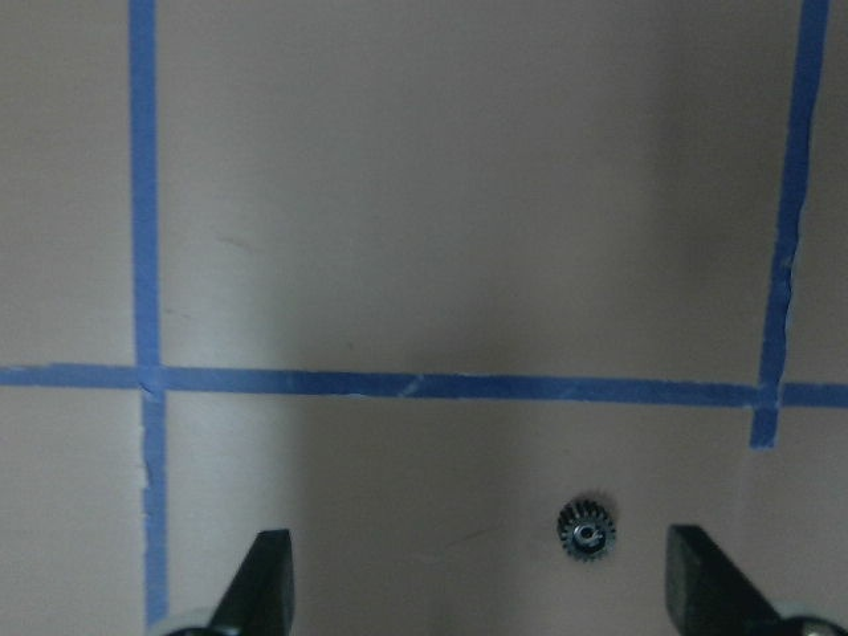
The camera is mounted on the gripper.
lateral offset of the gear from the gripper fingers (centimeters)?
The lateral move that lines the hand up with the gear is 5.0 cm right.
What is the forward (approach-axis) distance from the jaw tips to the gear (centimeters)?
The approach-axis offset between the TCP and the gear is 8.2 cm.
